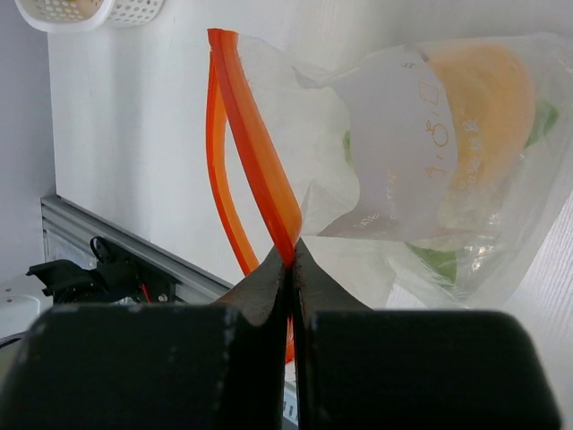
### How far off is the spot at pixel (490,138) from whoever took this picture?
28.3 cm

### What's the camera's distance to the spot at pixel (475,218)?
30.0 cm

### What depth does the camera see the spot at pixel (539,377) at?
3.0 cm

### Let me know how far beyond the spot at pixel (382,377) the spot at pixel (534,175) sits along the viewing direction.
25.2 cm

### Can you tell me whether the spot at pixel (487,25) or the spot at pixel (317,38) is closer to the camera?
the spot at pixel (487,25)

